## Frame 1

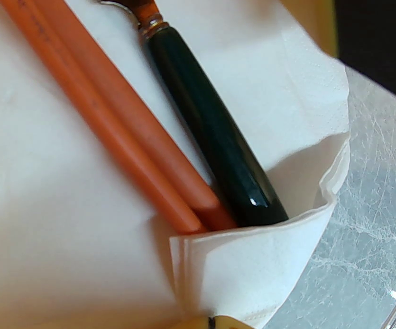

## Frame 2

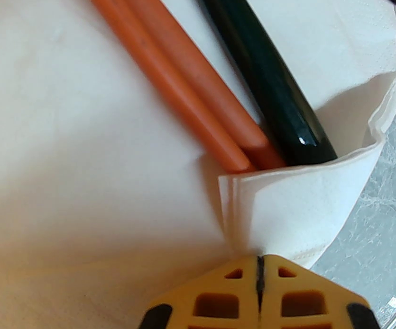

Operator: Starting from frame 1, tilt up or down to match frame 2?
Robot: down
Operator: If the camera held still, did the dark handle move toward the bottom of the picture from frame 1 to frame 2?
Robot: no
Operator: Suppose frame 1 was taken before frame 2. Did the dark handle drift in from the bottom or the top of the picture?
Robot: the bottom
